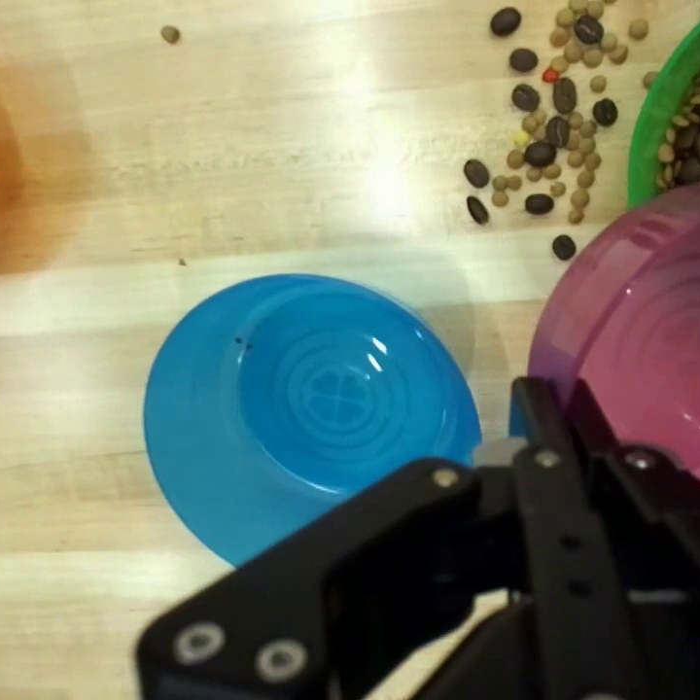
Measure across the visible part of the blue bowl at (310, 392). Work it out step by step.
Physical span ≈ 12.7 cm
Edge pixels: (151, 462), (435, 336)
Apparent span = √((435 − 151)² + (462 − 336)²) = 311 px
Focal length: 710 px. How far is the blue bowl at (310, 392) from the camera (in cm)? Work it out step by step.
Depth = focal length × physical span / apparent span = 710 × 12.7 / 311 = 29.0 cm
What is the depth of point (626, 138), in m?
0.25
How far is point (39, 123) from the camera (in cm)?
27.3
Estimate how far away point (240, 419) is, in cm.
29.2
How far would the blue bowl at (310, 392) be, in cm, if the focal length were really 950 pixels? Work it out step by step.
Depth = focal length × physical span / apparent span = 950 × 12.7 / 311 = 38.8 cm
